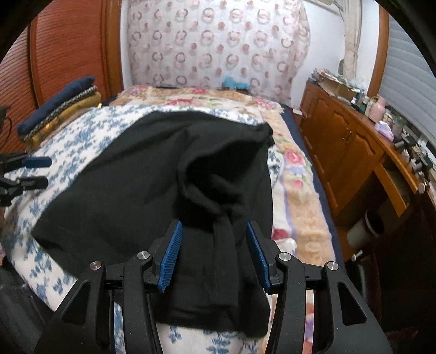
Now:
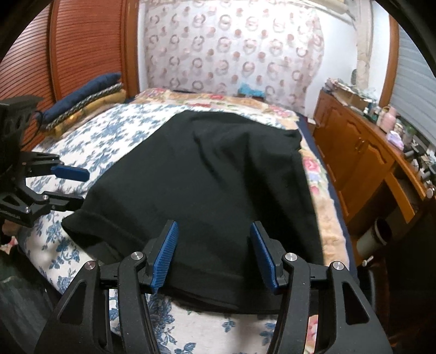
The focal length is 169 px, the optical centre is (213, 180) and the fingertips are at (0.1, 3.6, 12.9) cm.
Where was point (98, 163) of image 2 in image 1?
[67, 173]
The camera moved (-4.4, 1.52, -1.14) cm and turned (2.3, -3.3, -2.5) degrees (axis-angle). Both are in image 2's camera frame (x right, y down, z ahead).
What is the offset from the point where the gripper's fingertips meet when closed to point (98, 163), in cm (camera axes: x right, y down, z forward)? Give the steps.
Match in image 1: (67, 173)
Lens distortion: too large to triangulate
Depth by eye ≈ 23.3 cm
Right of the camera ≈ -19.2 cm
Down from the camera ≈ -2.9 cm
Offset = (right, down, depth) - fingertips = (-19.2, -2.9, 23.3) - (0.1, 3.6, 12.9) = (-19.3, -6.5, 10.4) cm
Between the fingers? no
